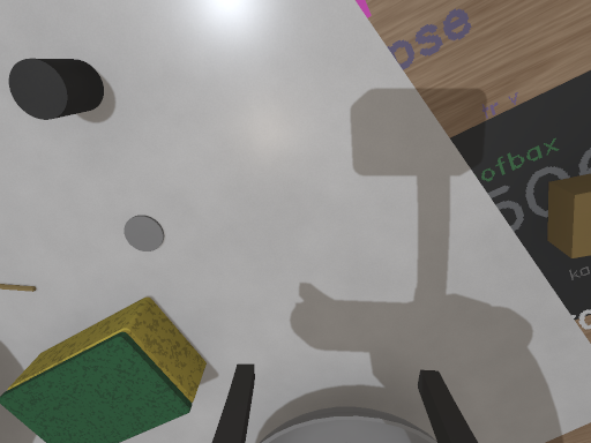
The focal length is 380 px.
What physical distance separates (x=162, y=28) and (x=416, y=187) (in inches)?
5.70

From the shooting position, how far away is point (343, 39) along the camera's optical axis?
0.17 metres

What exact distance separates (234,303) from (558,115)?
19.8 cm

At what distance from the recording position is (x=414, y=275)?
0.711ft

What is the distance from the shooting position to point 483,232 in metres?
0.20

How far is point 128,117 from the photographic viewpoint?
0.19m

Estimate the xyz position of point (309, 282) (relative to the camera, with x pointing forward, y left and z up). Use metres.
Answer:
(0.221, -0.009, -0.036)

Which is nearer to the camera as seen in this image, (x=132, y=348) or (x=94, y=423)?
(x=132, y=348)

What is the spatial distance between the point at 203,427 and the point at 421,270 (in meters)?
0.19

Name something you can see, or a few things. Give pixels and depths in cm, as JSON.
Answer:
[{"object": "coin", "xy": [143, 233], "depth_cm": 21.1}, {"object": "sponge", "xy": [109, 380], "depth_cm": 20.5}, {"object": "cap", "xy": [55, 87], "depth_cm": 15.4}]

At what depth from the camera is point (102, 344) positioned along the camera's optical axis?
7.76 inches

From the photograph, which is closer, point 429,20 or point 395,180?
point 429,20

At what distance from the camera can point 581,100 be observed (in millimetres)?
178

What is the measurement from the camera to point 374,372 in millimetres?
246

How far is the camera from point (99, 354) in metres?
0.20

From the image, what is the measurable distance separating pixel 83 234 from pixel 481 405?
0.28 m

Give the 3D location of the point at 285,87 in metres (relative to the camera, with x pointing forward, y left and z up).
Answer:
(0.179, 0.005, 0.064)

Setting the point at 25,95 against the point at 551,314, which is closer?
the point at 25,95
